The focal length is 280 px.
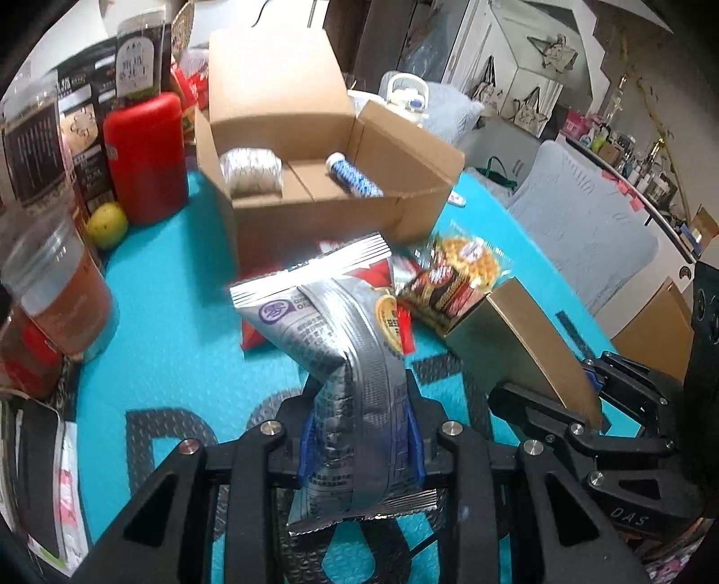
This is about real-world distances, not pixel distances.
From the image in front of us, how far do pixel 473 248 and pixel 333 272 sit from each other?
0.857ft

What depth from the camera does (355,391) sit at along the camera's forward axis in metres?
0.079

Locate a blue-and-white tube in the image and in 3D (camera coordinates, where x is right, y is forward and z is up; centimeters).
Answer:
(355, 178), at (-0.4, 34.2, 16.9)

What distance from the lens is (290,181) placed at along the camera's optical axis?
35.2 centimetres

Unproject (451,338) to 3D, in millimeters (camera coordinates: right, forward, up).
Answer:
(48, 136, -17)

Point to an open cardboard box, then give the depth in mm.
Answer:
(315, 216), 209 mm

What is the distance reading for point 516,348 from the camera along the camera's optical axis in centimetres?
10.8

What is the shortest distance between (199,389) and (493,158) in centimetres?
232.1

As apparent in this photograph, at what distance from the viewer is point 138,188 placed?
21.6 centimetres

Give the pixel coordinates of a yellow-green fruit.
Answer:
[107, 223]

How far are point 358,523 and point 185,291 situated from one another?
0.776 ft

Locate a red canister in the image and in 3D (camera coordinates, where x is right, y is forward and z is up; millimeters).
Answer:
(146, 157), at (-228, 199, 157)

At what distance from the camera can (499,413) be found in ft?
0.386

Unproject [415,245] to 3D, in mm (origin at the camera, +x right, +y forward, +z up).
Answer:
(68, 318, 70)

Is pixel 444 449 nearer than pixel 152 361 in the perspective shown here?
Yes

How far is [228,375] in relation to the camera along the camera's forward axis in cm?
18.4

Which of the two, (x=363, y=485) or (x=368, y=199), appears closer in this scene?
(x=363, y=485)

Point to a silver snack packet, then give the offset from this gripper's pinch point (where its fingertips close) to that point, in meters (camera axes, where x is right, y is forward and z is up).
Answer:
(333, 324), offset (-0.007, -0.047, 0.029)

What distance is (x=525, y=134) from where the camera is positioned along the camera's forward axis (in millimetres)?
1585

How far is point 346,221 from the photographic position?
231mm

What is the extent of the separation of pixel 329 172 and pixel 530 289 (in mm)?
334

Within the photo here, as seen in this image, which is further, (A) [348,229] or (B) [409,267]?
(B) [409,267]
